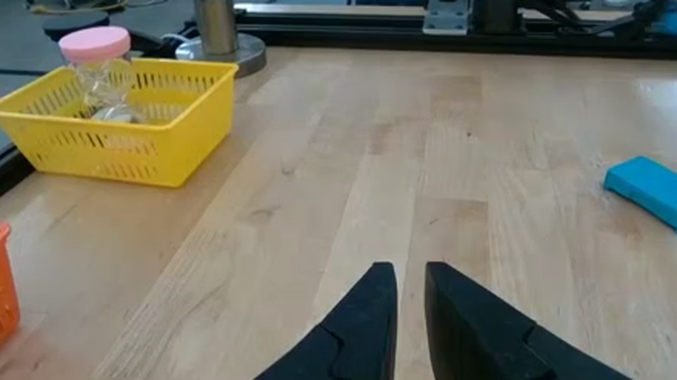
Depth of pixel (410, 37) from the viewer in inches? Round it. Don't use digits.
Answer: Twenty-two inches.
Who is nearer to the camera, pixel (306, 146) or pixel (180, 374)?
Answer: Pixel (180, 374).
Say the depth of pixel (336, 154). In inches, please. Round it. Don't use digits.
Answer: Sixteen inches.
